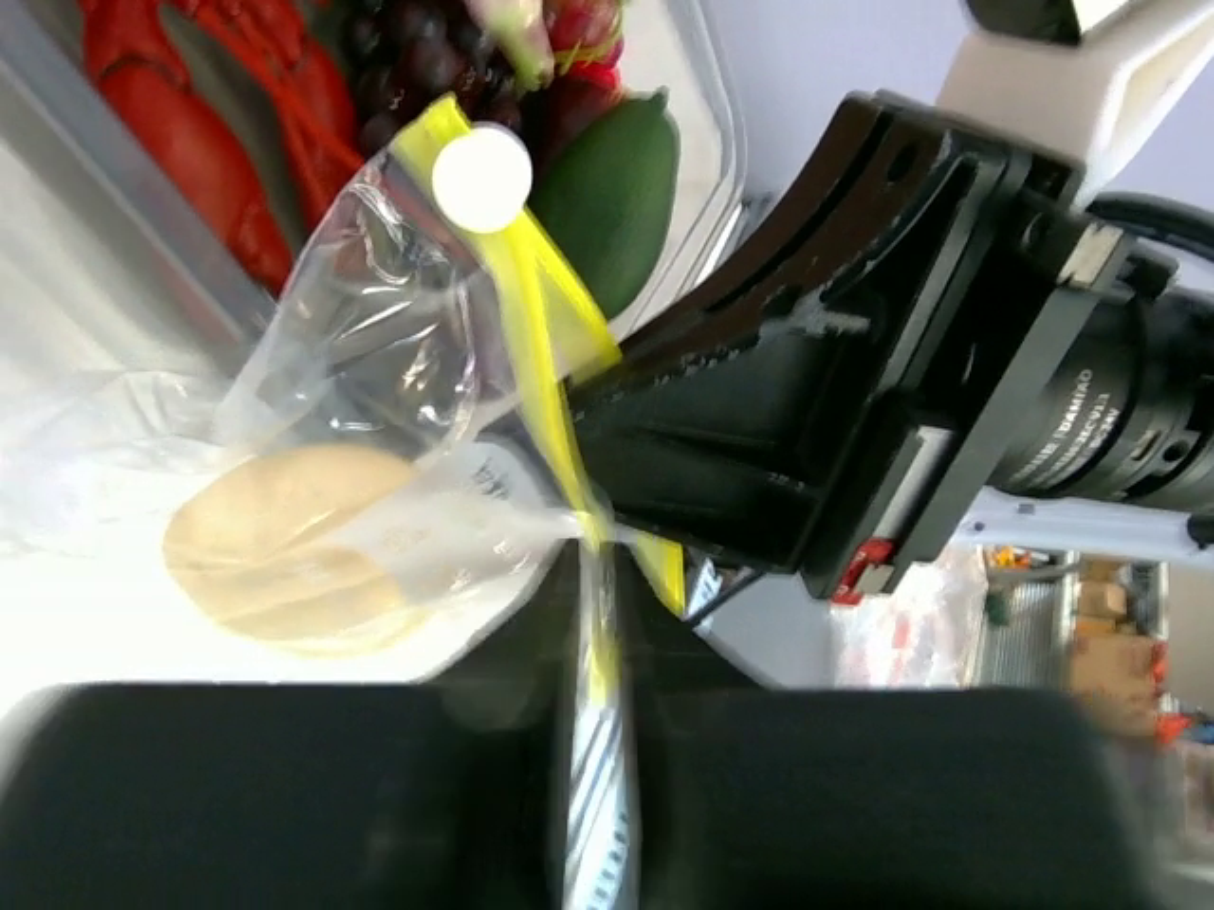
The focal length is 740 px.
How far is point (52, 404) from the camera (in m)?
0.21
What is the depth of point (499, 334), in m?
0.15
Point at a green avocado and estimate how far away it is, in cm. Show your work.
Position in the image: (604, 198)
Endpoints: (581, 133), (664, 244)
Apparent size = sqrt((664 - 581)^2 + (244 - 133)^2) = 139 px
Actual size ≈ 5.4 cm
Distance = focal length * actual size / apparent size = 740 * 5.4 / 139 = 28.7 cm
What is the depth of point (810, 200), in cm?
15.5
